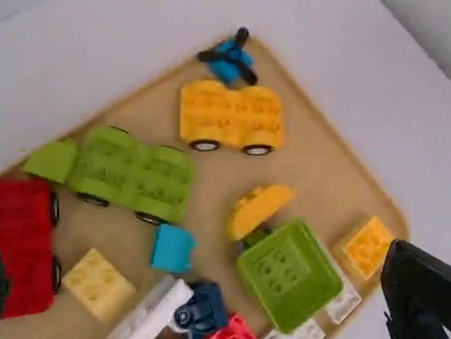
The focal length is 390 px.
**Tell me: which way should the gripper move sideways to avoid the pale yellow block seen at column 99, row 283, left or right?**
right

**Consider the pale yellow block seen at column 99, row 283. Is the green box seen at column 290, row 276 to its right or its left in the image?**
right

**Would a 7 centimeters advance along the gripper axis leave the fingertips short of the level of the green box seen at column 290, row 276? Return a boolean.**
true

